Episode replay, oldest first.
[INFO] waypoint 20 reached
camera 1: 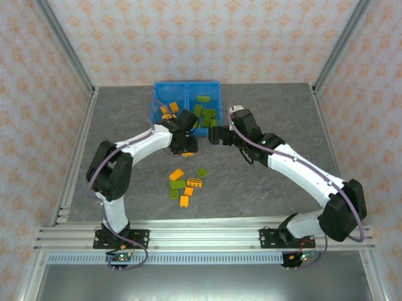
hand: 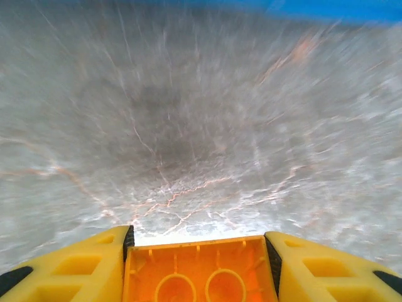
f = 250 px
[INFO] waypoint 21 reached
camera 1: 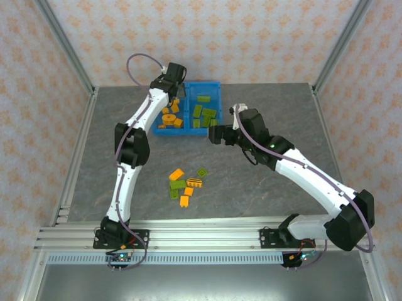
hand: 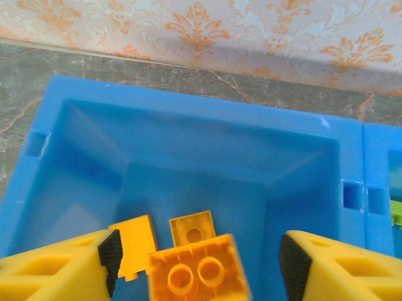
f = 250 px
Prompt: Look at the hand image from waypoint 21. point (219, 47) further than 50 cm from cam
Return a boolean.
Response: False

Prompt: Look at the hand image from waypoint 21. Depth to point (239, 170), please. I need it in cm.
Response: 18.4

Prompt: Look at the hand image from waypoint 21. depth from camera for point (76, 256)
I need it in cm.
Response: 6.8

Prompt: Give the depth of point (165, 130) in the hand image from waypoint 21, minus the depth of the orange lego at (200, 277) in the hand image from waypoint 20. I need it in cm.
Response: 6.1

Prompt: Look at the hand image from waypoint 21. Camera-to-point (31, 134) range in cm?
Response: 11.2

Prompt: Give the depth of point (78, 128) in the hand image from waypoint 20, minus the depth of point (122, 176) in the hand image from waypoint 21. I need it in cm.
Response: -7.9

